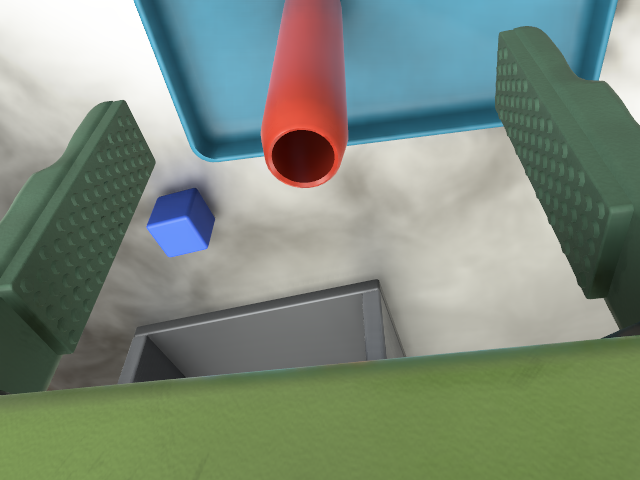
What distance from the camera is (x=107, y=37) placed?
219 mm

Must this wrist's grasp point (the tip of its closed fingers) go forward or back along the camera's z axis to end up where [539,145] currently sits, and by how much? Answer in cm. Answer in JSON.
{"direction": "back", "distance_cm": 3.7}

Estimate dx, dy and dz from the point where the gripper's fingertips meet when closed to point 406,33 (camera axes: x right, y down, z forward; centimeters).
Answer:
(3.9, -4.9, 7.2)

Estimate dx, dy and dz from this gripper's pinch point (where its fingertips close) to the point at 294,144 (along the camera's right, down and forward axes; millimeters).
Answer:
(-5, 10, 11)

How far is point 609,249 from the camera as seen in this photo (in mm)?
81

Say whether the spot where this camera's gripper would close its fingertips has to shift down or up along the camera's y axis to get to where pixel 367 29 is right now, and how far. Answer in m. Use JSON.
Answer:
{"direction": "up", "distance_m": 0.050}

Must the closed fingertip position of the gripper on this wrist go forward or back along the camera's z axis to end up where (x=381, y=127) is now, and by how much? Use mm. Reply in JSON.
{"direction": "forward", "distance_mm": 93}

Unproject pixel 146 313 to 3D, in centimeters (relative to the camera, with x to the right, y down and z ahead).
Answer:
(-12.2, 5.2, 35.2)

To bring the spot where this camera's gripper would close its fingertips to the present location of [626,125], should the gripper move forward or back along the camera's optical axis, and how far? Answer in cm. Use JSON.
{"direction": "back", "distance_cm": 5.2}

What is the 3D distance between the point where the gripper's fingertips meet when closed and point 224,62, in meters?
0.099

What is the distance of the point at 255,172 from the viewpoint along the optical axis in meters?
0.267

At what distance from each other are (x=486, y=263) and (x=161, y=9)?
0.228 m

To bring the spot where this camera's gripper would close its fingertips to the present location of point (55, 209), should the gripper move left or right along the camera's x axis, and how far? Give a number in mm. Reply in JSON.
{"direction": "left", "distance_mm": 53}

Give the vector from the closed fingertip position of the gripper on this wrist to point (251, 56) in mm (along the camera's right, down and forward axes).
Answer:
(-27, -42, 80)

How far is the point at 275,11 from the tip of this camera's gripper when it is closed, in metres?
0.088

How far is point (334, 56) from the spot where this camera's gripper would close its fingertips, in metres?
0.024

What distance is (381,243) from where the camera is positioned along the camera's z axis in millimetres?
302

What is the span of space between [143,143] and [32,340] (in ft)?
0.223

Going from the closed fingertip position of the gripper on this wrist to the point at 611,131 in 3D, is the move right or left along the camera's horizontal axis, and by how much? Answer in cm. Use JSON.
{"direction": "right", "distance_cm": 5.4}

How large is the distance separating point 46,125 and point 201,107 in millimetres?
81
